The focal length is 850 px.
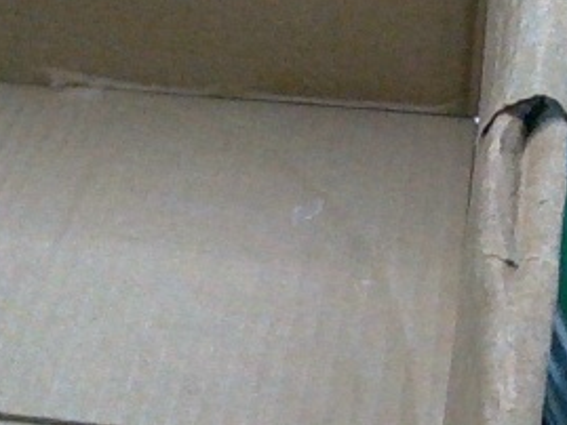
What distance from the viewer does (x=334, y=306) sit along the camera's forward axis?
27.8cm

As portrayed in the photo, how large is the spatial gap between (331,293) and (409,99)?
0.275ft

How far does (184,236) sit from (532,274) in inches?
9.00

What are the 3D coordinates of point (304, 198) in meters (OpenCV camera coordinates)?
(0.008, -0.004, 0.304)

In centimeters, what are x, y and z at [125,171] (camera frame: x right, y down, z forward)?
(-5.7, -1.4, 32.4)

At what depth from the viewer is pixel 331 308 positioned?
0.910ft

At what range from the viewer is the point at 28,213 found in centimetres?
31.8

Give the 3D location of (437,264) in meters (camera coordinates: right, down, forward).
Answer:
(0.052, 0.017, 0.279)

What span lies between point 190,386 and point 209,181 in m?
0.081

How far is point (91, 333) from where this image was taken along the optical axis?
0.286 m

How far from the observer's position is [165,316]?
0.285 m

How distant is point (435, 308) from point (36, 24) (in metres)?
0.177

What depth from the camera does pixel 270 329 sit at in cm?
27.7

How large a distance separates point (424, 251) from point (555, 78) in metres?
0.193

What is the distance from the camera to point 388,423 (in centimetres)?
24.9

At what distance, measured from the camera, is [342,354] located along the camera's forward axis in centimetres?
26.6

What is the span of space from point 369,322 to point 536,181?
0.187 meters

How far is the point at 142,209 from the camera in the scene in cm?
31.2
